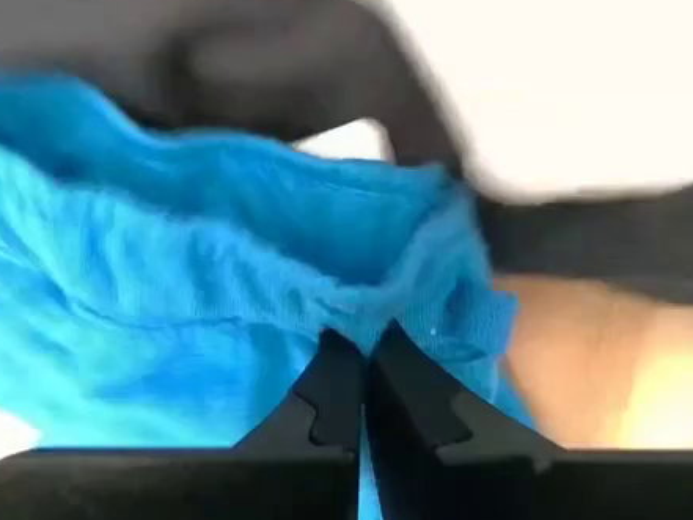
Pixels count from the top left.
3D dist pixel (164,286) to pixel (344,178) (cm):
5.3
pixel (635,322) observed depth (cm):
14.5
farther item, pixel (436,230) vs pixel (249,93):
pixel (249,93)
pixel (443,305) z distance from camera (cm):
12.4
pixel (164,286) camera range (cm):
12.7
